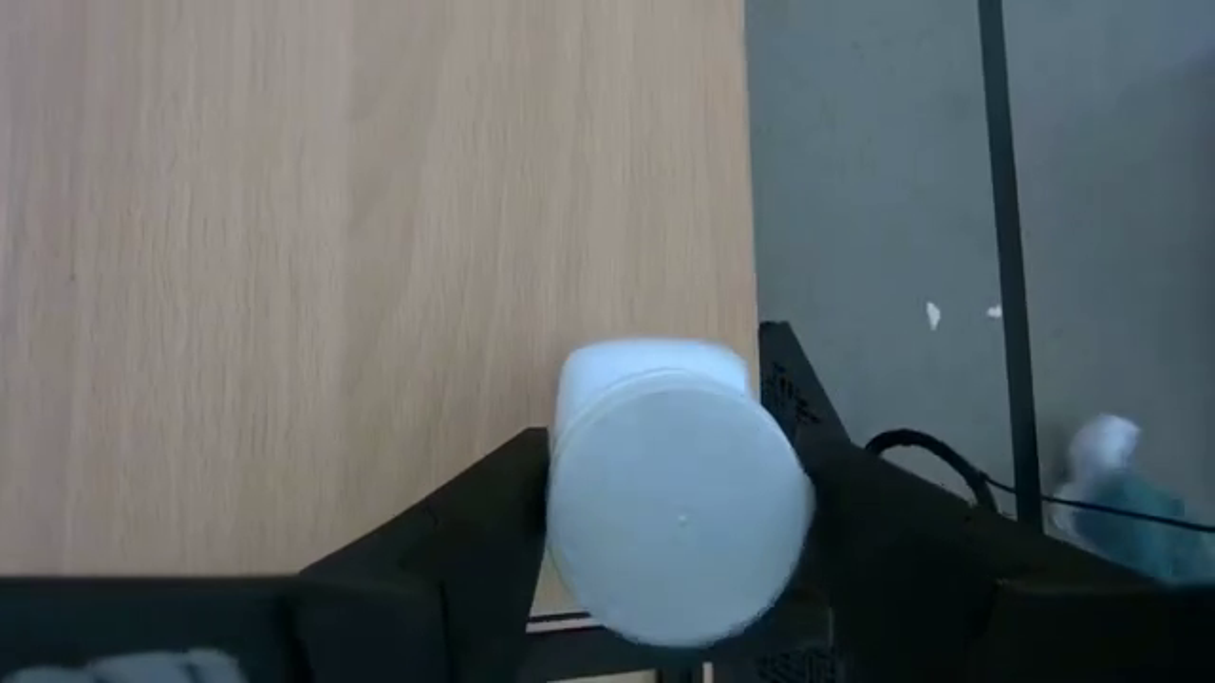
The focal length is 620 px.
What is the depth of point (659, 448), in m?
0.086
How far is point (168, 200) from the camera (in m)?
0.158
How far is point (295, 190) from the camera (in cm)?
16.6
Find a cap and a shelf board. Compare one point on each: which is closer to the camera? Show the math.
Cap: at (572, 456), depth ≈ 8.6 cm
Shelf board: at (287, 228), depth ≈ 16.4 cm
Compare the depths: 8.6 < 16.4
Closer: cap
